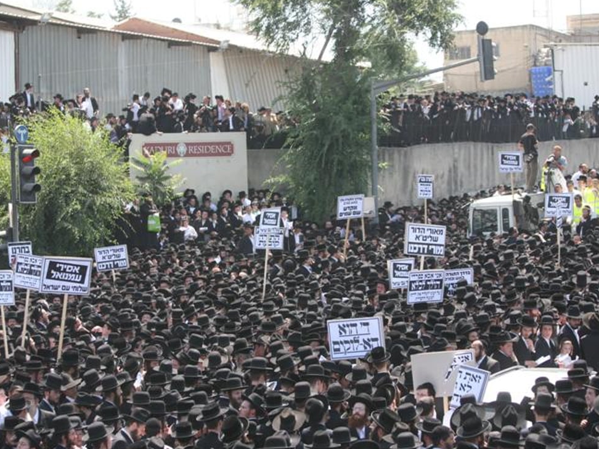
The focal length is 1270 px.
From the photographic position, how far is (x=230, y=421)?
11.1 meters

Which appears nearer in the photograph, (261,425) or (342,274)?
(261,425)

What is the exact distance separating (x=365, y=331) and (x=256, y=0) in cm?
2455

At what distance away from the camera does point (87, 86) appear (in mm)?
38689

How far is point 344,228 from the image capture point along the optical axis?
31.4 m

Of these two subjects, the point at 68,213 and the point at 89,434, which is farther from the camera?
the point at 68,213

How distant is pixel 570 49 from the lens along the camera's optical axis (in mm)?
55930

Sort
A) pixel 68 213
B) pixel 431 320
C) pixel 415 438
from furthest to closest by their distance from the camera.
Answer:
1. pixel 68 213
2. pixel 431 320
3. pixel 415 438

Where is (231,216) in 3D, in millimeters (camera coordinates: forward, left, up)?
(30474, 1632, 192)

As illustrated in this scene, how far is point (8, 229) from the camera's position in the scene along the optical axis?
76.3 feet

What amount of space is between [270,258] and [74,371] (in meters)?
10.6

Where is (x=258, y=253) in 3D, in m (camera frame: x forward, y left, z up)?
(26.72, 0.86, -0.61)

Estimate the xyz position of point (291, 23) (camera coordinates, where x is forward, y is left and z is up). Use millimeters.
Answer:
(38438, 233, 6069)

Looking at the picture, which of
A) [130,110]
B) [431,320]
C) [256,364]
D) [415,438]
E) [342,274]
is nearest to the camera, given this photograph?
[415,438]

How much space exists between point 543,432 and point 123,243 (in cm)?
1987

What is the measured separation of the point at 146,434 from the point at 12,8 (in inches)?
1337

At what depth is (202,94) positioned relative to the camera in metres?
41.8

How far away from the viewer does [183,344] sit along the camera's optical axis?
16693 millimetres

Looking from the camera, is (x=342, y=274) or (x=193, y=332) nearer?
(x=193, y=332)

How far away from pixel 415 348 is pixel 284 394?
237cm

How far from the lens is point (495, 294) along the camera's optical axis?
732 inches

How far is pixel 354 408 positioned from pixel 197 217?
1851 centimetres

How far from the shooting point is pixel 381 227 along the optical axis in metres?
31.3
